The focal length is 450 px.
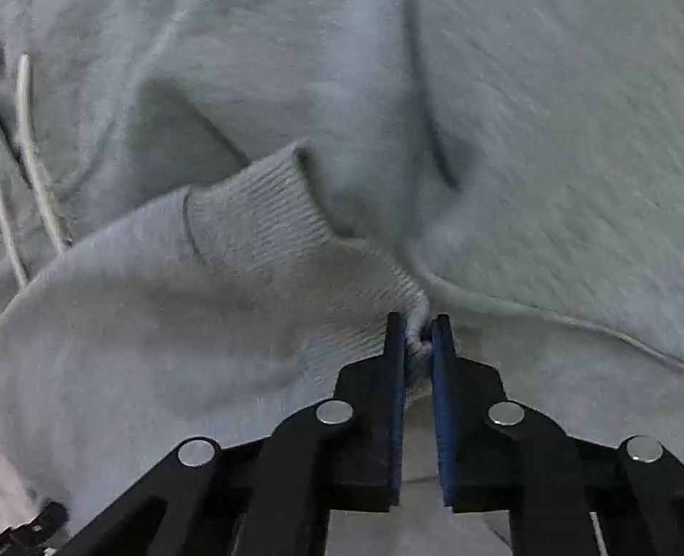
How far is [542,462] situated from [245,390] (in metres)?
0.10

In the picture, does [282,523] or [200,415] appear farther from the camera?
[200,415]

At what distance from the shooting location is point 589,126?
0.323 ft

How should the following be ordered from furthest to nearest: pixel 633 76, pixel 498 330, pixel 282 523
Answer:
pixel 498 330, pixel 633 76, pixel 282 523

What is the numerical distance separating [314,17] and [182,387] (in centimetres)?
13.5

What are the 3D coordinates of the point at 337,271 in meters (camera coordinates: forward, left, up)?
(0.120, 0.001, 0.002)

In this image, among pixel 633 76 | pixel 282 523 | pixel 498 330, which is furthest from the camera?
pixel 498 330

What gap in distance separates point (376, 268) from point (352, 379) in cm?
3.3

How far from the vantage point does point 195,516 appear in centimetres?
6.3

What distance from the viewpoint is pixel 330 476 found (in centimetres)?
7.3

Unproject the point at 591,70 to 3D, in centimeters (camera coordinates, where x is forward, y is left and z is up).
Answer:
(9.4, -6.4, 5.4)

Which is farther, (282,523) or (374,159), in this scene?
(374,159)

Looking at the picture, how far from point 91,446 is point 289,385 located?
4.80 inches

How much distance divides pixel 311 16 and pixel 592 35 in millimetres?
87

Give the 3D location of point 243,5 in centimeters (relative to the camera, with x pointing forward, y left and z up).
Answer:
(13.4, 3.8, 9.3)

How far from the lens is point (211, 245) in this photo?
0.13m

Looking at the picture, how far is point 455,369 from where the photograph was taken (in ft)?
0.31

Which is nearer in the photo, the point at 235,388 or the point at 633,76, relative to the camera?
the point at 633,76

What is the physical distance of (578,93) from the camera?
0.319 ft

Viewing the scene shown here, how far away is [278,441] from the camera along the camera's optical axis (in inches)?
3.02

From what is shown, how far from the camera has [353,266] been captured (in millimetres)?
119

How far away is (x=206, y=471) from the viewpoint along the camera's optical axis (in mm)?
72
